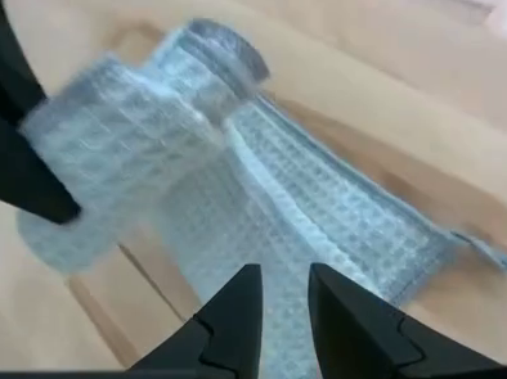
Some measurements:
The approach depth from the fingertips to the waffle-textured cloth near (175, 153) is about 2.2 cm.
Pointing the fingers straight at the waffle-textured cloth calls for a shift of 3.2 cm to the left and 3.1 cm up.
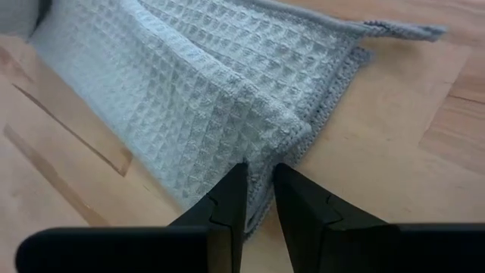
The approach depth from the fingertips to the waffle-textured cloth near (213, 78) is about 1.8 cm.
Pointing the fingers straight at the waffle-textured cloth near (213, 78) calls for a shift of 2.3 cm to the left and 4.1 cm up.
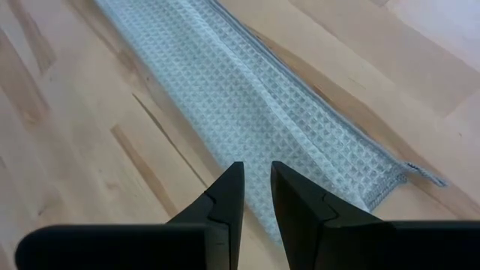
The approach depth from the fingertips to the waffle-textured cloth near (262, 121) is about 11.1 cm.
